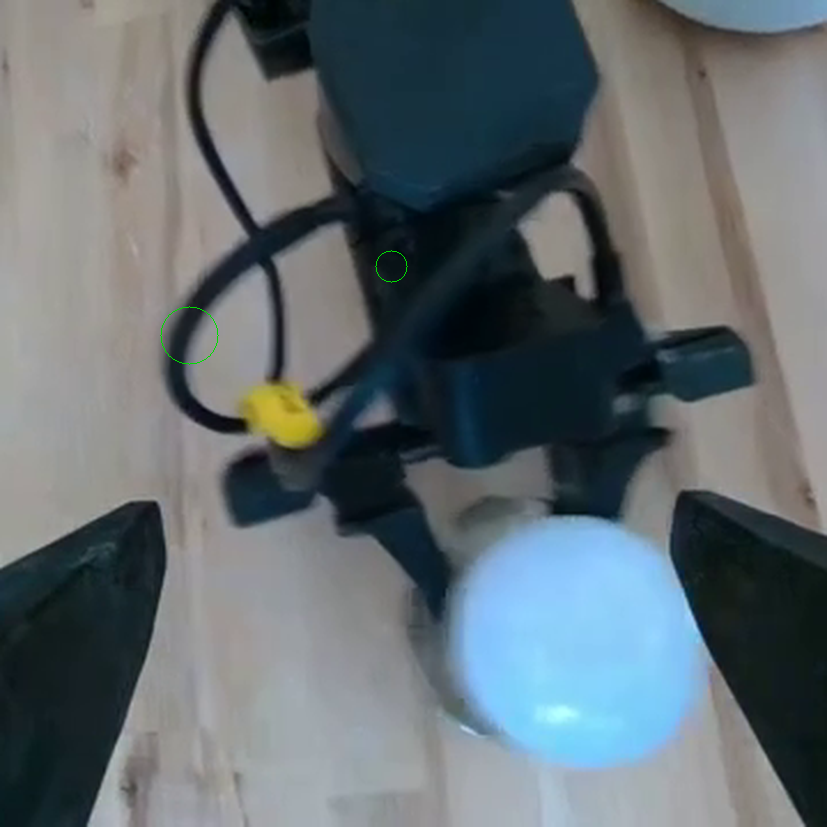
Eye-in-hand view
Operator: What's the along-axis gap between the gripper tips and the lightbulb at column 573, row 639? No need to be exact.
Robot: 46 mm ahead.
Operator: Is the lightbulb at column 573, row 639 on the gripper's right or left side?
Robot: Right for the lightbulb at column 573, row 639.
